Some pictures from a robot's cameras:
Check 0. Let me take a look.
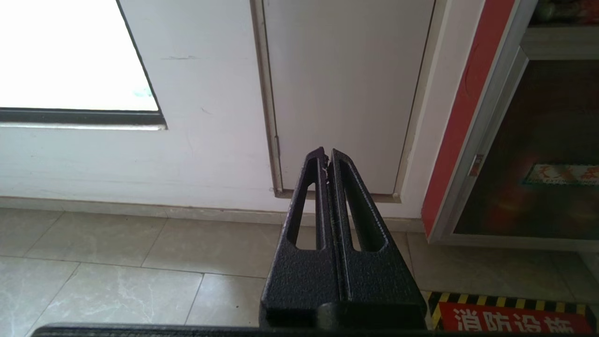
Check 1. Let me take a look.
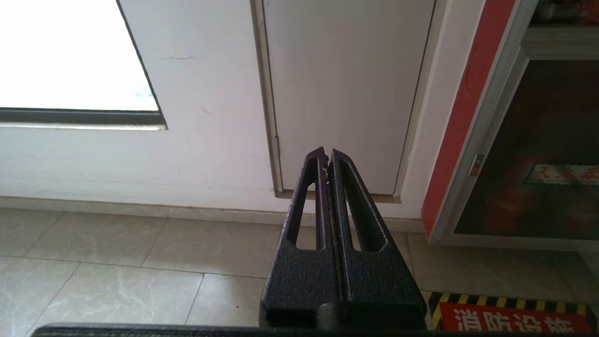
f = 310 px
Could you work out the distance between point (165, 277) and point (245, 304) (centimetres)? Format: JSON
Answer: {"estimate_cm": 38.9}
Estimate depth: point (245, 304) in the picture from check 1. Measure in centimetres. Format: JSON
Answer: {"estimate_cm": 122.3}
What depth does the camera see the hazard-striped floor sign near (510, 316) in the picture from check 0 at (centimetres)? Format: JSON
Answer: {"estimate_cm": 114.3}
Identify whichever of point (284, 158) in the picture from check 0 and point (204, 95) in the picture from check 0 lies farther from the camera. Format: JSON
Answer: {"estimate": "point (284, 158) in the picture from check 0"}
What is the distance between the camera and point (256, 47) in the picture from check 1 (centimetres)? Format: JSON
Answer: {"estimate_cm": 97.2}
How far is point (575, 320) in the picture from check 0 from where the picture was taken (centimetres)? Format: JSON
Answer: {"estimate_cm": 112.7}
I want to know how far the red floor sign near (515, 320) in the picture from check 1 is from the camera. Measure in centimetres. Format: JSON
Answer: {"estimate_cm": 112.9}
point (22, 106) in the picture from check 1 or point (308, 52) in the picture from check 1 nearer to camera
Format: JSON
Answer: {"estimate": "point (308, 52) in the picture from check 1"}
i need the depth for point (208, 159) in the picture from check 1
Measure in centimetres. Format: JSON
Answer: {"estimate_cm": 129.9}
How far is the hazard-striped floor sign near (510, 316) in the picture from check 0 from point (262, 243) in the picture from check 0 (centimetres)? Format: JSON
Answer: {"estimate_cm": 103.4}
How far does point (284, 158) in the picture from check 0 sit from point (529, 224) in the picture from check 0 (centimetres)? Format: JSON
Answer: {"estimate_cm": 94.4}
